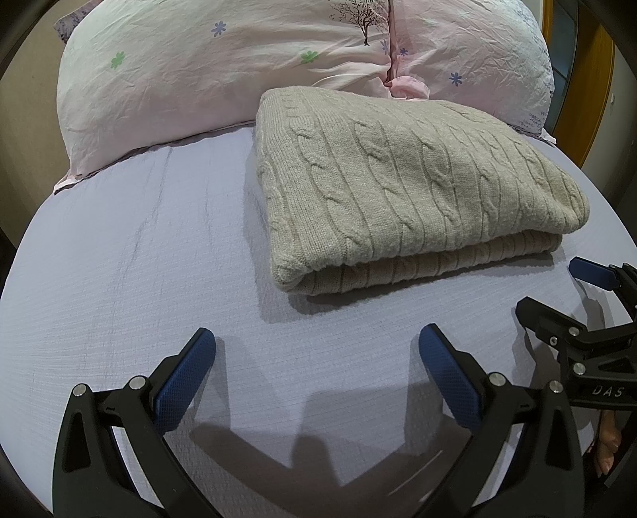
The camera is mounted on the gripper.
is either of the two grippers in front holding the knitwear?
no, neither of them is touching it.

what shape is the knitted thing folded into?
roughly a rectangle

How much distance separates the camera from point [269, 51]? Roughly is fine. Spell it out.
Eight inches

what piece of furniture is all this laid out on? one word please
bed

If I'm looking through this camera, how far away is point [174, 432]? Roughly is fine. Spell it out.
Three inches

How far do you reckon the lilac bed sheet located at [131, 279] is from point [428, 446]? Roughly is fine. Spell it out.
Eight inches

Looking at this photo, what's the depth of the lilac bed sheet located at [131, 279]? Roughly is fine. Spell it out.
Five inches

